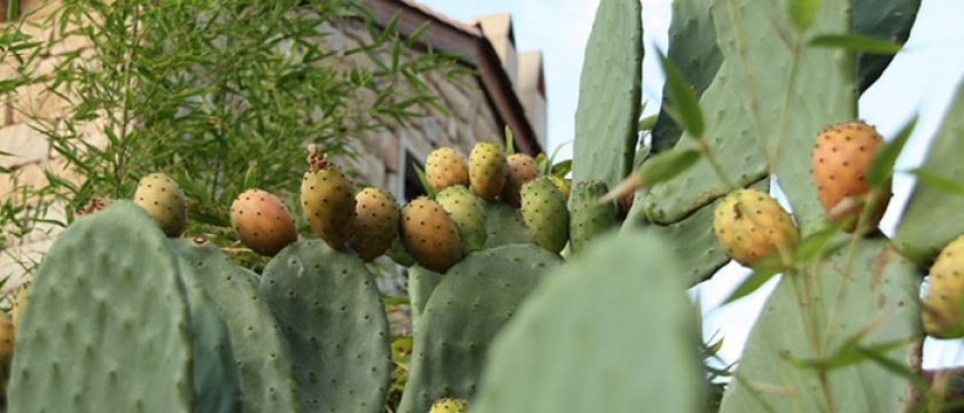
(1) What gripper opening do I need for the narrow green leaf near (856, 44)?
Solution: about 0.9 centimetres
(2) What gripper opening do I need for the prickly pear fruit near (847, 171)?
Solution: about 5.5 centimetres
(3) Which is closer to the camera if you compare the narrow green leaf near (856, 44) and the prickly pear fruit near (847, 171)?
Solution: the narrow green leaf
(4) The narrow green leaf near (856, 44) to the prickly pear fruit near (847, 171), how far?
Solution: about 39.6 centimetres
